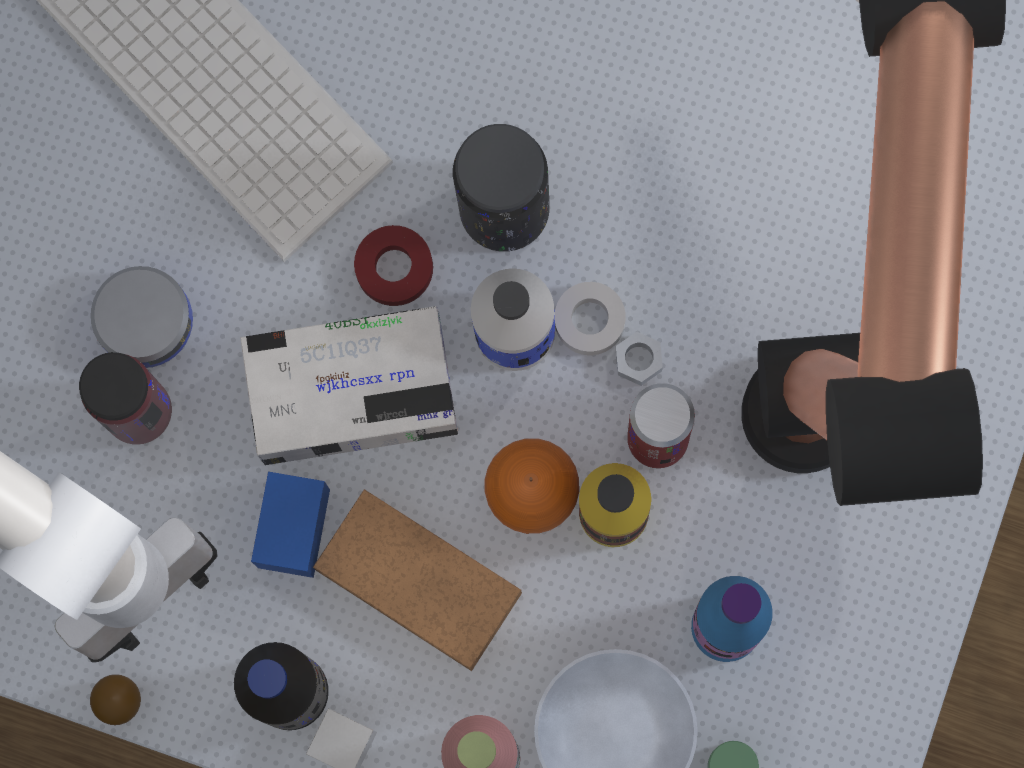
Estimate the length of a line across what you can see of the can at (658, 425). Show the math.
True size ≈ 5.1 cm
Opposite edges: (629, 418), (690, 433)
Apparent size = √((690 − 629)² + (433 − 418)²) = 63 px
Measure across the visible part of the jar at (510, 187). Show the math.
True size ≈ 7.8 cm
Opposite edges: (455, 190), (548, 185)
Apparent size = √((548 − 455)² + (190 − 185)²) = 93 px
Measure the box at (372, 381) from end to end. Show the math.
True size ≈ 16.9 cm
Opposite edges: (249, 401), (447, 370)
Apparent size = √((447 − 249)² + (401 − 370)²) = 200 px
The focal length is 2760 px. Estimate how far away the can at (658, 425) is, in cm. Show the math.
Distance from the camera = focal length × true size ÷ apparent size = 2760 × 5.1 ÷ 63 = 223.4 cm
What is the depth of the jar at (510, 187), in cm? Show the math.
Distance from the camera = focal length × true size ÷ apparent size = 2760 × 7.8 ÷ 93 = 231.5 cm
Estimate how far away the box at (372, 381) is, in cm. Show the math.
Distance from the camera = focal length × true size ÷ apparent size = 2760 × 16.9 ÷ 200 = 233.2 cm
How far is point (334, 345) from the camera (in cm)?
234.4
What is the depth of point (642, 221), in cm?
241.8
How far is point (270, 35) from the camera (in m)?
2.441
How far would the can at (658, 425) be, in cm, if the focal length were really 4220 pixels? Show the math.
Distance from the camera = focal length × true size ÷ apparent size = 4220 × 5.1 ÷ 63 = 341.6 cm
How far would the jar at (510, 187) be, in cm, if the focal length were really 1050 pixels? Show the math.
Distance from the camera = focal length × true size ÷ apparent size = 1050 × 7.8 ÷ 93 = 88.1 cm
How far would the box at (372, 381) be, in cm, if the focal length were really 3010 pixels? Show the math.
Distance from the camera = focal length × true size ÷ apparent size = 3010 × 16.9 ÷ 200 = 254.3 cm
